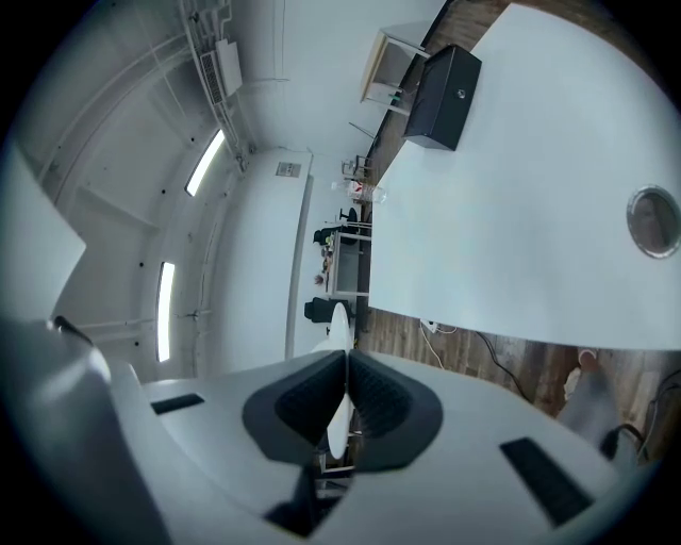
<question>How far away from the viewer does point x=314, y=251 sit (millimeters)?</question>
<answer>3067 millimeters.</answer>
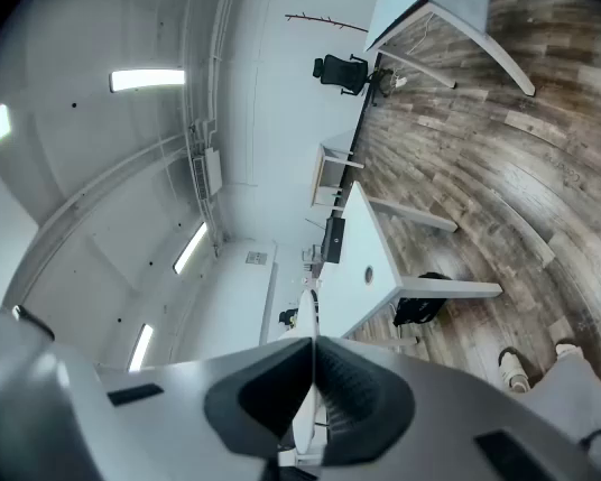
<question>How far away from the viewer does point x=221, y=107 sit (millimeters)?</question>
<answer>2648 millimeters.</answer>
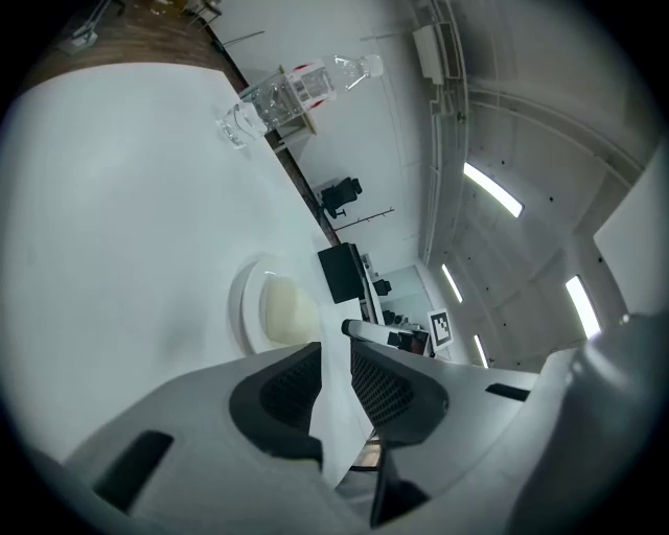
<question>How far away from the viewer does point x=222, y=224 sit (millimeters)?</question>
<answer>126 millimeters.</answer>
